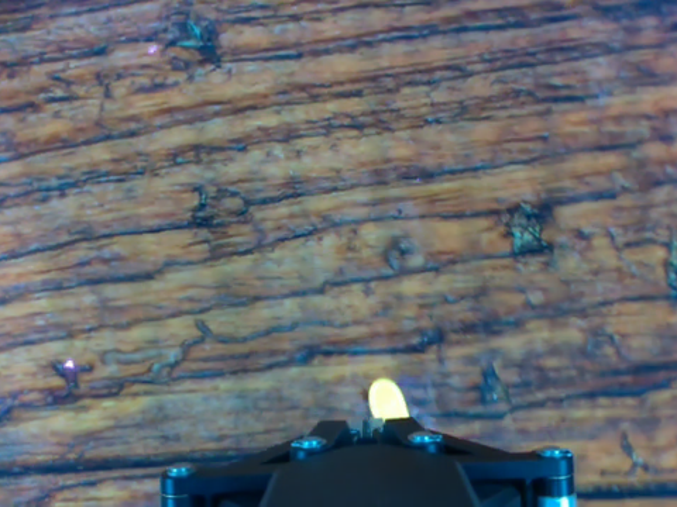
The spot at (244,103) sits 30.2 centimeters from the camera.
As far as I can tell, the spot at (237,248) is 30.9 centimeters from the camera.
The z-distance from the camera to the spot at (47,226) is 31.3 centimeters.
